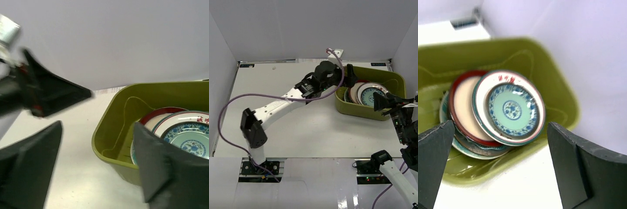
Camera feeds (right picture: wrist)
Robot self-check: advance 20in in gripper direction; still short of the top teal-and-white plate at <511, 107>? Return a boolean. False
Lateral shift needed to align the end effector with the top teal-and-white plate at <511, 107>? 0.019m to the right.
